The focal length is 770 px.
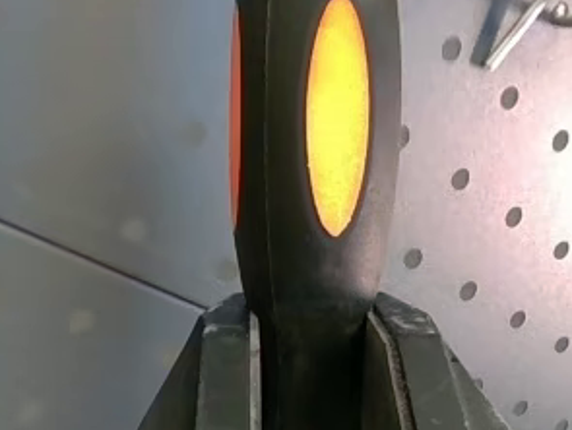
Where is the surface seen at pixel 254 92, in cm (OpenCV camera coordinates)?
(-0.5, -1.7, 10.9)

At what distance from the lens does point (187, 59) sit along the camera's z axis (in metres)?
0.169

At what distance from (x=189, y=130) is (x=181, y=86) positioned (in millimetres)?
10

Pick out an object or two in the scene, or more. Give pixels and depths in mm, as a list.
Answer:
- screwdriver [311,181]: 109 mm

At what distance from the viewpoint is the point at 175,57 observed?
168 millimetres

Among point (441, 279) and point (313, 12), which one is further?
point (441, 279)

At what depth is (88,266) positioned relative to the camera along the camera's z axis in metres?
0.171

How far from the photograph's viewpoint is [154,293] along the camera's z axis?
0.592 ft

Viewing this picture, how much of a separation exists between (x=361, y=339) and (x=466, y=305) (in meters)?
0.122

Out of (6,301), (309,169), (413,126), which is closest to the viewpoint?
(309,169)

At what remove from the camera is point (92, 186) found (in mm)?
167

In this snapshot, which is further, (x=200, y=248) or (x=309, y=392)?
(x=200, y=248)

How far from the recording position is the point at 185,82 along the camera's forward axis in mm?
171

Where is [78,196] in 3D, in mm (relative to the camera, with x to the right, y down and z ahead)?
(-45, -4, 166)

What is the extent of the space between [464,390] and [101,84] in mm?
102

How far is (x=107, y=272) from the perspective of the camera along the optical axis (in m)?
0.174

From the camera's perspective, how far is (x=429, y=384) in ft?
0.314

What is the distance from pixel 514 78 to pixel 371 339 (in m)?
0.124
